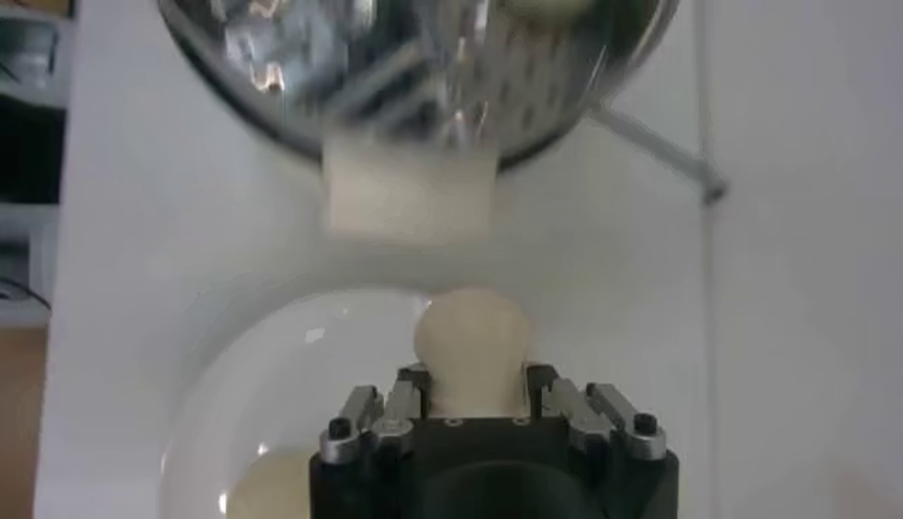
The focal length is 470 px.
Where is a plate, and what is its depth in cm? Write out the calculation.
Pixel: (333, 344)
Opposite edges: (161, 490), (399, 290)
Apparent size = sqrt((399 - 161)**2 + (490 - 290)**2) = 311 px
Physical size ~ 23.3 cm
Distance from the camera = focal length * physical size / apparent size = 470 * 23.3 / 311 = 35.2 cm
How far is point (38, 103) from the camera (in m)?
0.756
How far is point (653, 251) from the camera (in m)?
0.443
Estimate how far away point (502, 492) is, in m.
0.128
